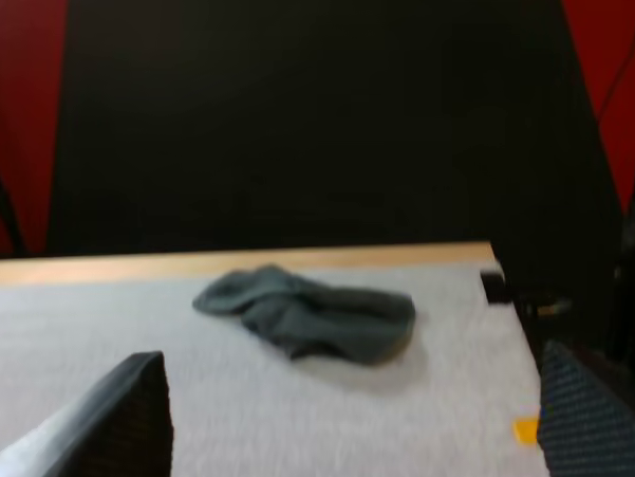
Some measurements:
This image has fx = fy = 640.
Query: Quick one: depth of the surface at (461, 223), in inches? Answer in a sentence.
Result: Seen from the camera, the surface at (461, 223) lies at a depth of 50.4 inches.
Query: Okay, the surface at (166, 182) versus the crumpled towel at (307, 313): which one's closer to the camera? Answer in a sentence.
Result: When the surface at (166, 182) and the crumpled towel at (307, 313) are compared by distance to the camera, the closer is the crumpled towel at (307, 313).
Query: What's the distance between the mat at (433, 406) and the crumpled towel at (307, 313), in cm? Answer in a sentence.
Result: The 3D distance between the mat at (433, 406) and the crumpled towel at (307, 313) comes to 14.6 centimeters.
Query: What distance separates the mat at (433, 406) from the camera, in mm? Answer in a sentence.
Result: The mat at (433, 406) is at a depth of 554 millimeters.
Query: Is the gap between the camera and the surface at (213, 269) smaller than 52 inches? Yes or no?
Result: Yes
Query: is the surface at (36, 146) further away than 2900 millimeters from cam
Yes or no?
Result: No
